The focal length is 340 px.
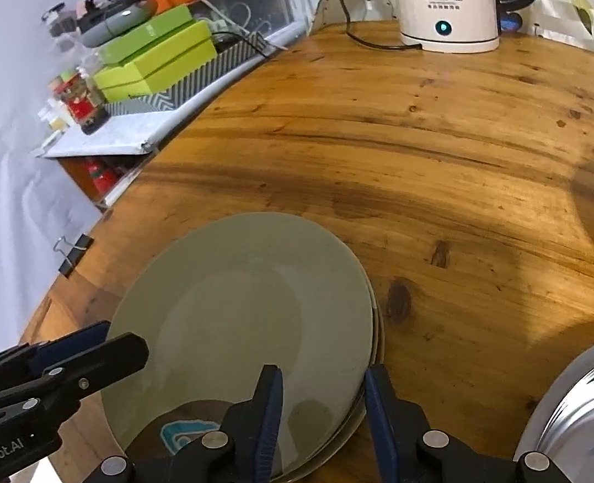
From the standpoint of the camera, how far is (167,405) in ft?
0.465

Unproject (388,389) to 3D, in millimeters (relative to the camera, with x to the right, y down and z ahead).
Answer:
(28, 45, 95)

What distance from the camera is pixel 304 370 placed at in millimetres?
130

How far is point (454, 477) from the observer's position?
0.177 feet

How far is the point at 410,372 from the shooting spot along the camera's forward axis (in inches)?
5.69

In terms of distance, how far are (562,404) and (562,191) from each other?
0.164 meters

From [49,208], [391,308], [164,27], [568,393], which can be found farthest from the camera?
[49,208]

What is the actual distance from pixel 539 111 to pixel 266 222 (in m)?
0.274

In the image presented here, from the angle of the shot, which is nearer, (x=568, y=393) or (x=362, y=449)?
(x=568, y=393)

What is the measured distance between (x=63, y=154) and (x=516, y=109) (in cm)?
88.5

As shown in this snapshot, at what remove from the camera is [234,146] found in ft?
1.076

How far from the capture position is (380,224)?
0.680ft

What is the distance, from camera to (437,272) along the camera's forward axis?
0.570 feet

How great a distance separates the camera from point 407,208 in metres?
0.209

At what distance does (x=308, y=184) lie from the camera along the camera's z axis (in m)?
0.253

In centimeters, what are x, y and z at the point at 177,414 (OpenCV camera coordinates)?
(-5.8, 7.9, 13.8)

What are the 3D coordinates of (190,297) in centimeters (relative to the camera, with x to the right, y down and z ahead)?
(-5.9, 2.9, 17.8)

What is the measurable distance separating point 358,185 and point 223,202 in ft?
0.357

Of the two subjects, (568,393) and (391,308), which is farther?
(391,308)

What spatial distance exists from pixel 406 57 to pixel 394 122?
0.561 feet

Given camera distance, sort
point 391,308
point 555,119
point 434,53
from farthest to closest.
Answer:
point 434,53 → point 555,119 → point 391,308

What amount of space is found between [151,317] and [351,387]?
12.0cm

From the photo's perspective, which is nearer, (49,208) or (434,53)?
(434,53)
